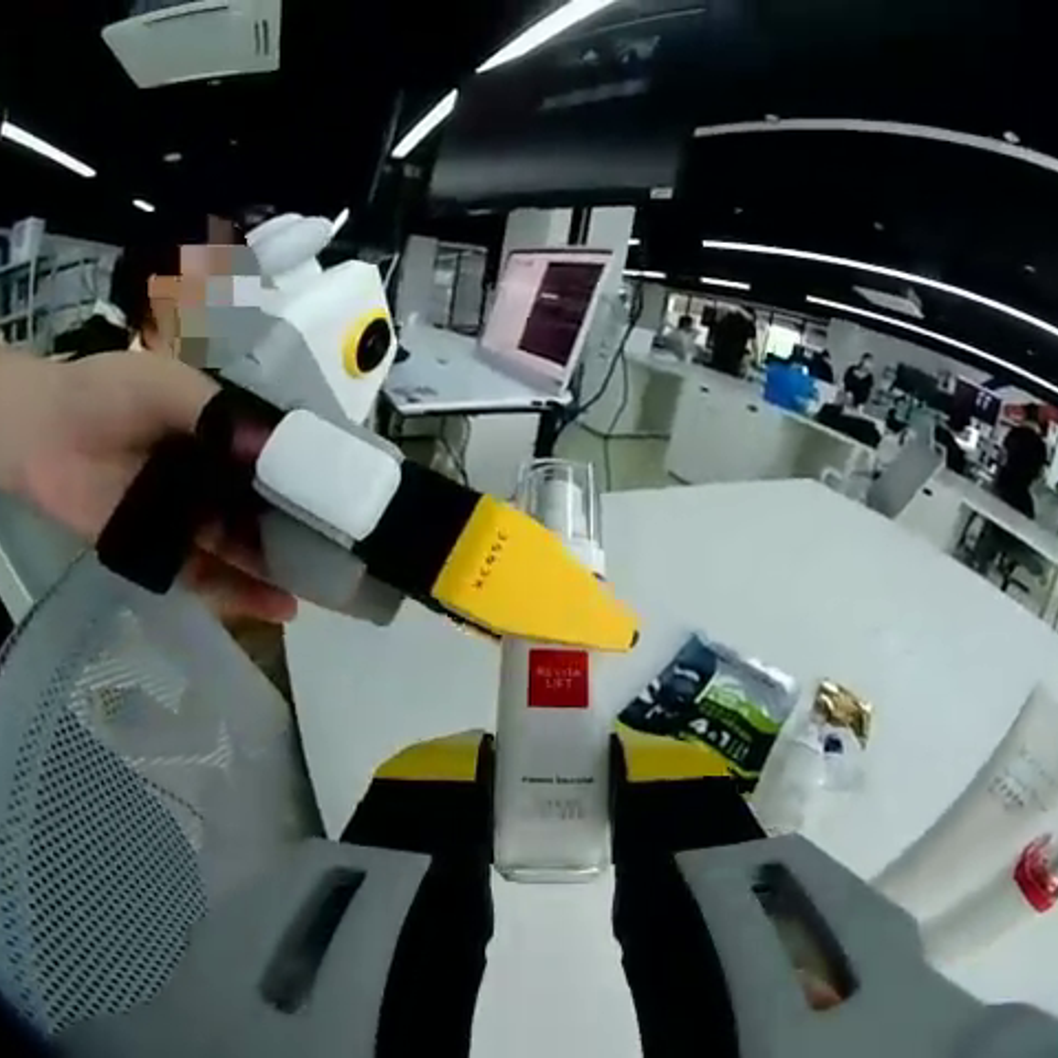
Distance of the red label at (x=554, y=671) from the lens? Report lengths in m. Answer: 0.112m
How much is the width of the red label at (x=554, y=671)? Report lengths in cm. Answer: 1.4cm
